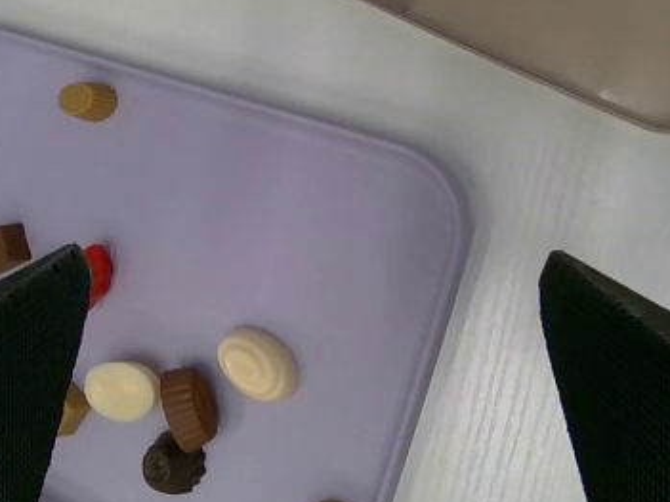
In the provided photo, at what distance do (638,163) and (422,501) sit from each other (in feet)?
0.523

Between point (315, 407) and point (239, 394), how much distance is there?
0.121 ft

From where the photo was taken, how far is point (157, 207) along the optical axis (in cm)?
35.4

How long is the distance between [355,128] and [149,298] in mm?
128

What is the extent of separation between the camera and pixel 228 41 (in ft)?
1.112

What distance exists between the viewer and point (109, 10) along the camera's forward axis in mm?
362

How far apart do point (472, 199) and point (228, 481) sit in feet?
0.550

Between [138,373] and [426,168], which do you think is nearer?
[426,168]

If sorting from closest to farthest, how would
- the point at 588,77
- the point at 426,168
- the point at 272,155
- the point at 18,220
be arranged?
the point at 588,77
the point at 426,168
the point at 272,155
the point at 18,220

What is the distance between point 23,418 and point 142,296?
242 mm

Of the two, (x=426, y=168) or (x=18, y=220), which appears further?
(x=18, y=220)

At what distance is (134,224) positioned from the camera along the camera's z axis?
0.359 m

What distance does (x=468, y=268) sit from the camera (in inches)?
11.97

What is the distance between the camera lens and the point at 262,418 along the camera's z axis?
338 mm

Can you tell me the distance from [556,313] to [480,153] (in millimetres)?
166

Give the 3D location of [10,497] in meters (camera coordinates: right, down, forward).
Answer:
(-0.050, 0.038, 0.117)

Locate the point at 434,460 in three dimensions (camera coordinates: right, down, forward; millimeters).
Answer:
(40, 84, 313)

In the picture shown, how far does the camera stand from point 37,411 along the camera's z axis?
0.415 ft

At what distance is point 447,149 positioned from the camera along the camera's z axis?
305 mm

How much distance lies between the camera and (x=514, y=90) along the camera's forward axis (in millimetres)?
294

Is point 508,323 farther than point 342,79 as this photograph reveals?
No

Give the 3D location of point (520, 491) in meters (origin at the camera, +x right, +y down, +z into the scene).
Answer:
(0.072, 0.093, 0.301)

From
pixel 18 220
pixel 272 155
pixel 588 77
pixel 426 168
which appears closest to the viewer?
pixel 588 77
